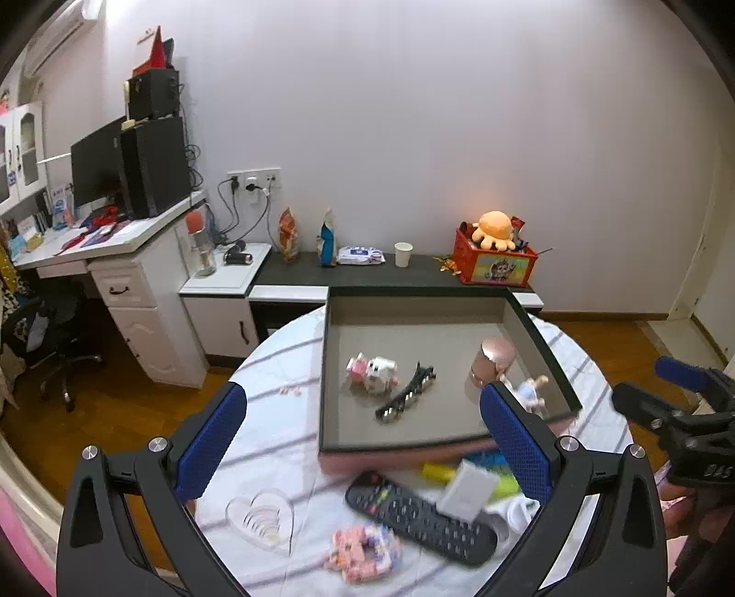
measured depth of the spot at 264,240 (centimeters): 126.3
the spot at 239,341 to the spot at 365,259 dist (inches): 25.2
